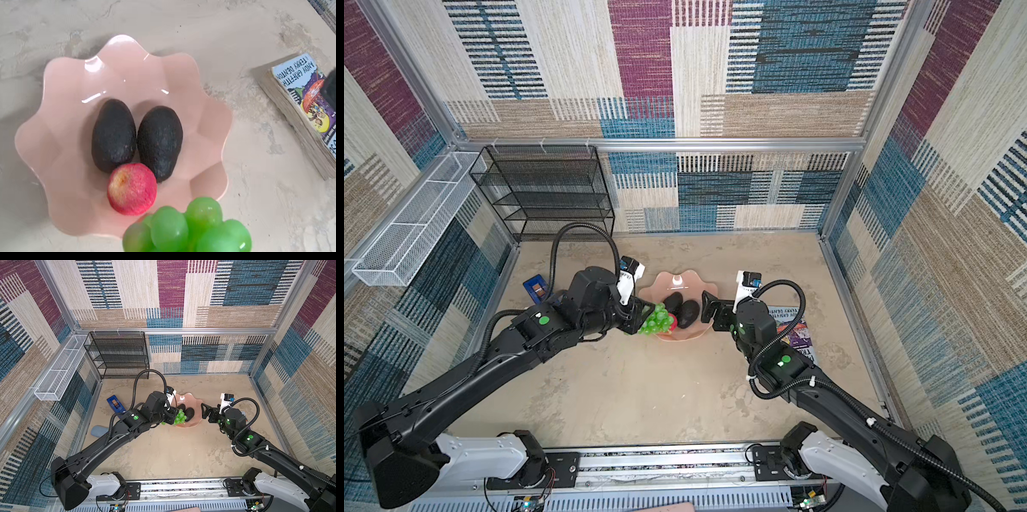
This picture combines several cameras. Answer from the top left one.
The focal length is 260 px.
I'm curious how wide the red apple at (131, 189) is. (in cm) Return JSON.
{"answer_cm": 5.4}
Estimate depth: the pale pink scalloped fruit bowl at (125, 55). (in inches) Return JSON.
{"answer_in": 14.5}
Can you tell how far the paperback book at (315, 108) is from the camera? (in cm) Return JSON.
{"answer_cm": 44.8}
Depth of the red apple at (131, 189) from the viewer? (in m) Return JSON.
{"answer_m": 0.279}
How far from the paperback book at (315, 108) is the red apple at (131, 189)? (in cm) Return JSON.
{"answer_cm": 34.4}
